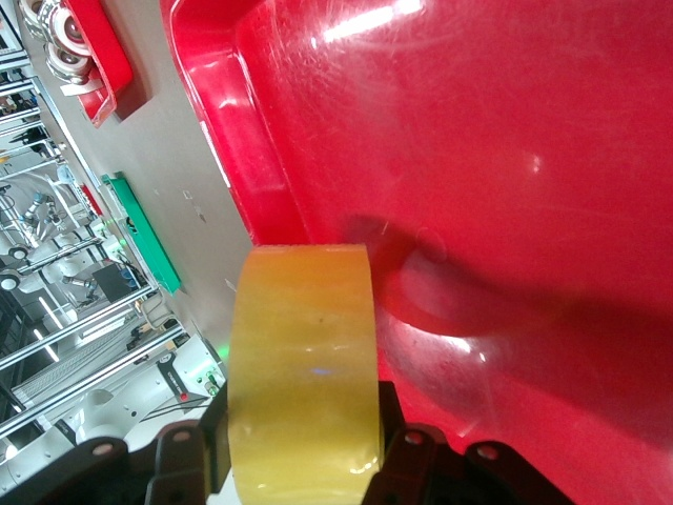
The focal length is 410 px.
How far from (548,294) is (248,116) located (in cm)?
18.1

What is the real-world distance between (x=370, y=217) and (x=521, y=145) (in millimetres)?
89

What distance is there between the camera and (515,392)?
0.566 ft

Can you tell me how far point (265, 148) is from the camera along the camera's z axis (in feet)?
0.789

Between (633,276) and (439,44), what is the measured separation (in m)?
0.086

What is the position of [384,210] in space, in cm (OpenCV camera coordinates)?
(2.0, -2.0, 18.5)

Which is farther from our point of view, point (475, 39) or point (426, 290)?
point (426, 290)

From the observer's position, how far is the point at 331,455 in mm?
127

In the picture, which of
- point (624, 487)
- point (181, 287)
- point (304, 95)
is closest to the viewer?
point (624, 487)

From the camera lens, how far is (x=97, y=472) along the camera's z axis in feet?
0.327

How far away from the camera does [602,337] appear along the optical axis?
0.414ft

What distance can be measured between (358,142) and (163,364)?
1186 mm

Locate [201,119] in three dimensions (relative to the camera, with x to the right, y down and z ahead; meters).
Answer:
(-0.078, -0.076, 0.230)

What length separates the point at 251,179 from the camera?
0.798 feet

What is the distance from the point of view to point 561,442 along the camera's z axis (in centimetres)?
16.5

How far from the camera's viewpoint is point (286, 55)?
0.187 metres

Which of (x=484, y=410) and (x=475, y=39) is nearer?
(x=475, y=39)
